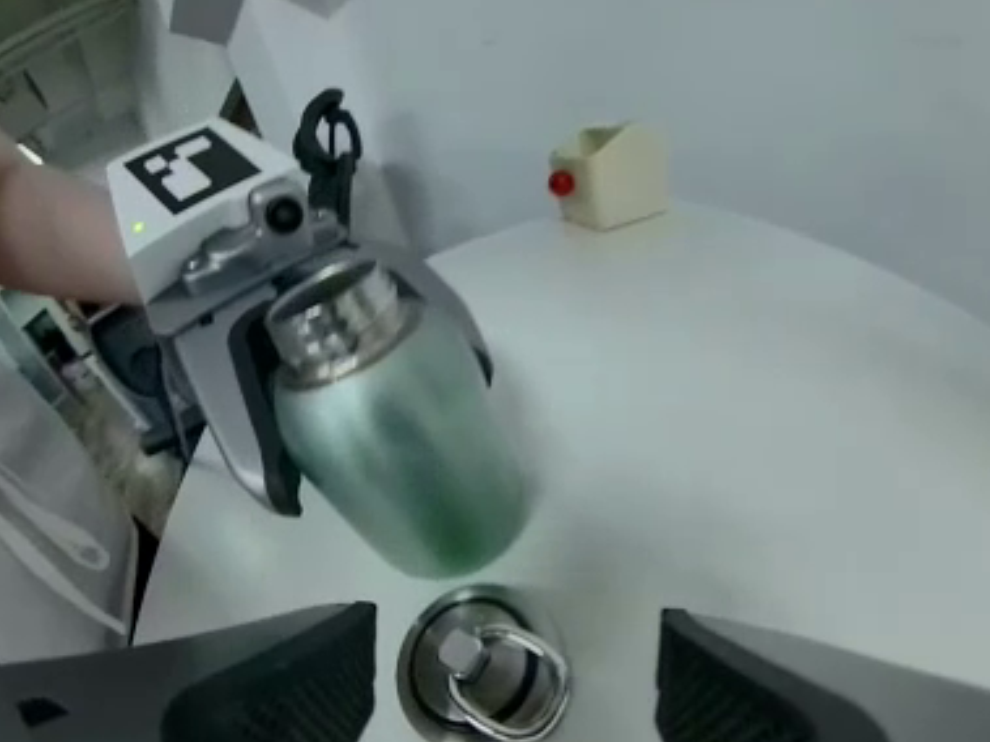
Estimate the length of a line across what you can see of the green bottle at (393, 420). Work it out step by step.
Real span: about 6.2 cm
Edge pixels: (295, 460), (484, 384)
Apparent span = sqrt((484 - 295)^2 + (460 - 384)^2) = 204 px
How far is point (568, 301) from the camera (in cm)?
33.3
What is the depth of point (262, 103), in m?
0.959
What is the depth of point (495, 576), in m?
0.169
